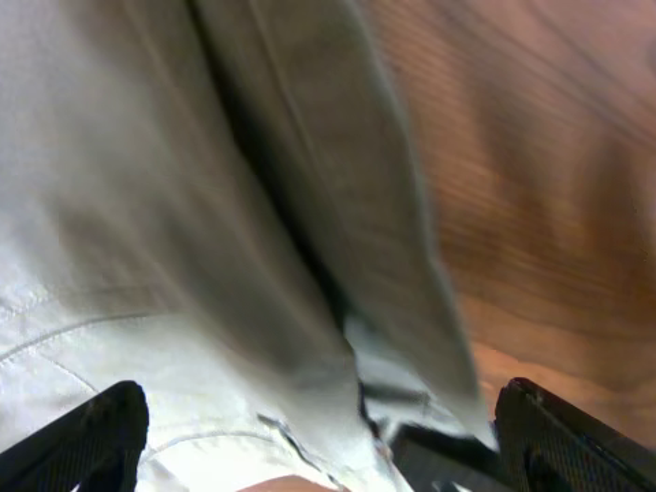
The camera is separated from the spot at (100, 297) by 18.8 centimetres.
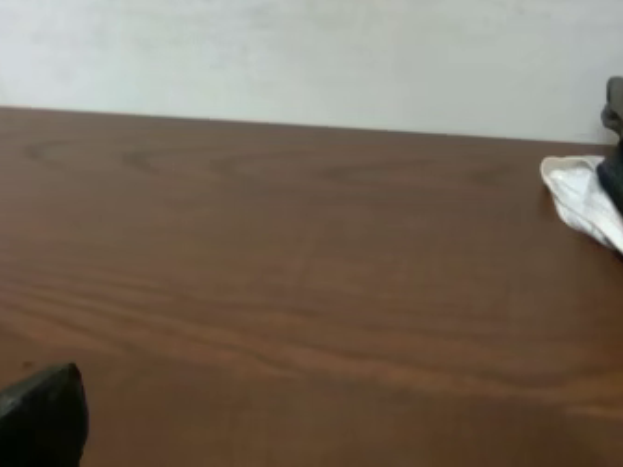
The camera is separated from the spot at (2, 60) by 70.8 centimetres.
